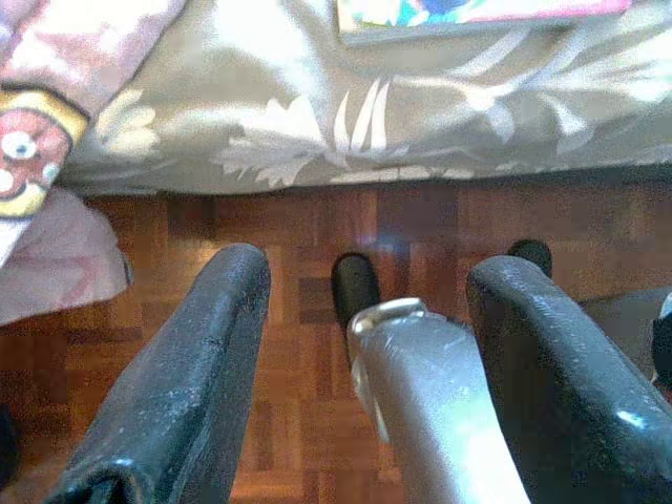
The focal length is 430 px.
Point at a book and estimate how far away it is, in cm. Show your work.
Pixel: (364, 20)
Endpoints: (339, 22), (576, 22)
Apparent size = 576 − 339 = 237 px
Real size ≈ 12.7 cm
Depth = focal length × real size ÷ apparent size = 430 × 12.7 ÷ 237 = 23.0 cm
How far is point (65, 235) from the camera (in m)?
0.322
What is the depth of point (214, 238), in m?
0.678
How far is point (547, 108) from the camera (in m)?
0.264
